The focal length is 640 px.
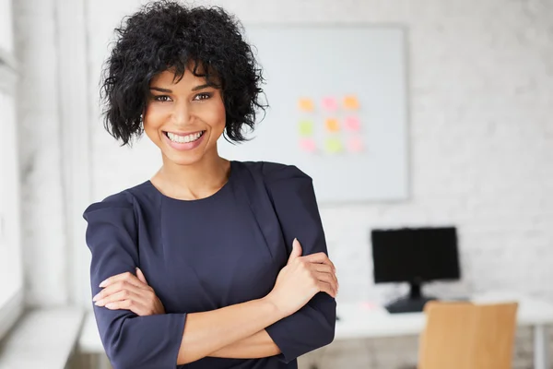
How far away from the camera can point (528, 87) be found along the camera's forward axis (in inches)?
159

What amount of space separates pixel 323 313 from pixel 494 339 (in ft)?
6.29

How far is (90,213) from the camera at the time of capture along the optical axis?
1281mm

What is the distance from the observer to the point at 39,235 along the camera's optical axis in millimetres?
3391

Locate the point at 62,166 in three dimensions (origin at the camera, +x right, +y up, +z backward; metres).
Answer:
(-1.16, 0.10, -3.49)

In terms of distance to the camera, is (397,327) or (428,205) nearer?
(397,327)

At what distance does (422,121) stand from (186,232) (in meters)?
2.89

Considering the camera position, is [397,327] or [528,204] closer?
[397,327]

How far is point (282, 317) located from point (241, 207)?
0.77 ft

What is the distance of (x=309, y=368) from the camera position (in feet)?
12.6

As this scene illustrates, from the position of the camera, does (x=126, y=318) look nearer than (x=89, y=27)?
Yes

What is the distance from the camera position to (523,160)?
4.04 meters

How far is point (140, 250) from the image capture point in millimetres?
1271

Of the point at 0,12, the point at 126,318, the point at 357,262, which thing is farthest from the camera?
the point at 357,262

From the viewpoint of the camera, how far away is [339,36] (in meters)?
3.78

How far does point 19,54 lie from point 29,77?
0.12m

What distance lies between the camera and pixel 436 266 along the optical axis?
3783 mm

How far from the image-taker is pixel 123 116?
1.25 meters

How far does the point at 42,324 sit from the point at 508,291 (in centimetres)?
272

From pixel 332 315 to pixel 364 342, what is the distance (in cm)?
271

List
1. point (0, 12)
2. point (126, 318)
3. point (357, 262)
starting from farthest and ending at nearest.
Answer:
point (357, 262)
point (0, 12)
point (126, 318)

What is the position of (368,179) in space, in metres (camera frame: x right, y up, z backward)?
(0.55, 0.03, -3.85)

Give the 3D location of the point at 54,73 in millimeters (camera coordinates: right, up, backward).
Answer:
(-1171, 587, -3398)
